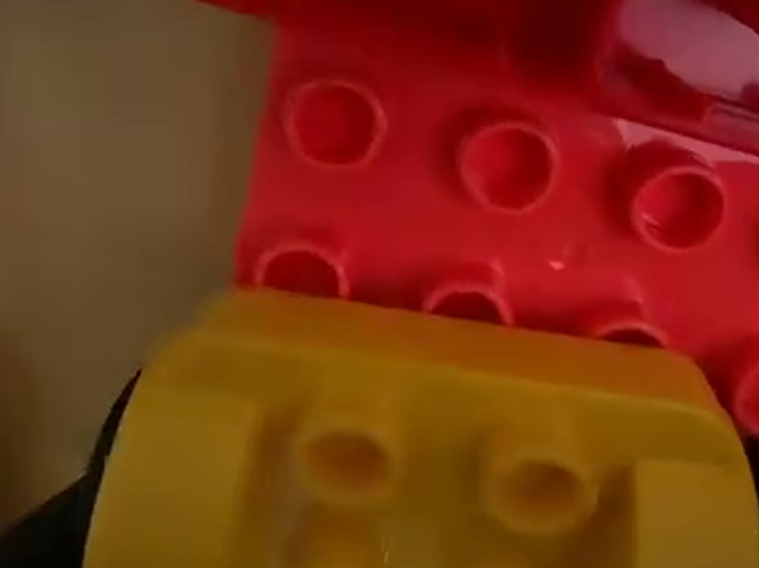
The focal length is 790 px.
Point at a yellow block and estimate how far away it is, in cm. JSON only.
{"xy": [428, 370], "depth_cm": 6.6}
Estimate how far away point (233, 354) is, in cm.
6.6
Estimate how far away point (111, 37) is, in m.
0.09
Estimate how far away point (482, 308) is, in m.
0.08
